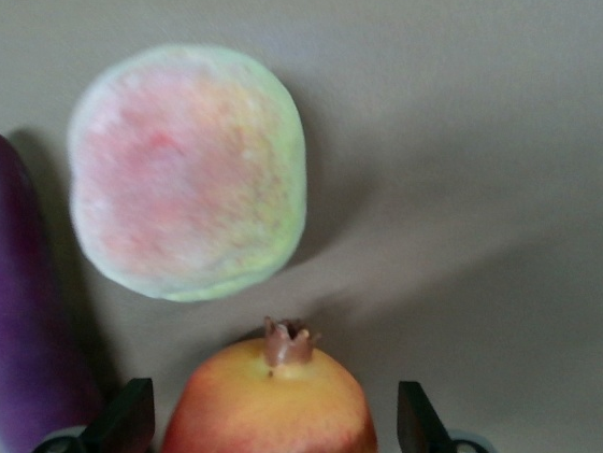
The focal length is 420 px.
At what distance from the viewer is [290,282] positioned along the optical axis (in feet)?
0.566

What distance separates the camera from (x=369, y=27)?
156 millimetres

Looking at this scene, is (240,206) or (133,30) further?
(133,30)

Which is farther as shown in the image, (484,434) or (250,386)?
(484,434)

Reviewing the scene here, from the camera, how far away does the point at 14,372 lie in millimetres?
152

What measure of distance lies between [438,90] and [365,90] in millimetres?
27

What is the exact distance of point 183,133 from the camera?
101 millimetres

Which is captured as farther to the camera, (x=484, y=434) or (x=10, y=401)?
(x=484, y=434)

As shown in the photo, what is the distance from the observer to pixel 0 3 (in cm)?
16.9

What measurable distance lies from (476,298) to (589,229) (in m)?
0.050

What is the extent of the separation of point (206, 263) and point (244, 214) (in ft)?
0.054

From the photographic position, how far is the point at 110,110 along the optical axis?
10.5 centimetres

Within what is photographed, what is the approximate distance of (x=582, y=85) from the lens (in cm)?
15.1

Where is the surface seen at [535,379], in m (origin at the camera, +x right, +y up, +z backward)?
(0.097, -0.063, -0.167)

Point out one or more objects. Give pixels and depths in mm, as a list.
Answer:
- pale fruit (187, 173): 101 mm
- red-yellow fruit (271, 421): 120 mm
- eggplant (14, 312): 154 mm

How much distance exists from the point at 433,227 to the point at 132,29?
14.2cm

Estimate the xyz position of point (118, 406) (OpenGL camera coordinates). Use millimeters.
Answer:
(-56, -56, -127)

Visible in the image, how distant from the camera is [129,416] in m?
0.127
